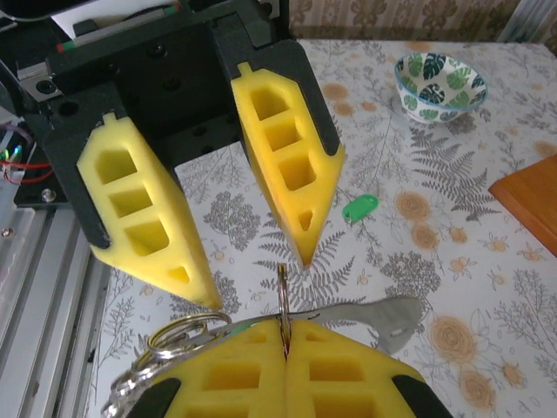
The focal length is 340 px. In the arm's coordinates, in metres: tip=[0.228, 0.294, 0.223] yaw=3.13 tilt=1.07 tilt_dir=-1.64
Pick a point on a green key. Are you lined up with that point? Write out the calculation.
Green key: pixel (359, 207)
Where the gripper would land if lowered vertically: (257, 414)
Error right in the image ≈ 0.109 m
Error up in the image ≈ 0.197 m
Image right, in the arm's axes = (cos(yaw), sin(yaw)) = (cos(3.13), sin(3.13)) = (-1.000, 0.012)
Image up, in the arm's axes = (-sin(yaw), cos(yaw)) = (-0.012, -1.000)
Move = error right × image right + error up × image up = 0.109 × (-1.000, 0.012) + 0.197 × (-0.012, -1.000) = (-0.111, -0.196) m
Goal = tip + move = (0.228, 0.294) + (-0.111, -0.196) = (0.117, 0.098) m
Distance to move = √((-0.111)² + (-0.196)²) = 0.225 m
Lined up (within 0.02 m)? 0.225 ≥ 0.02, so no
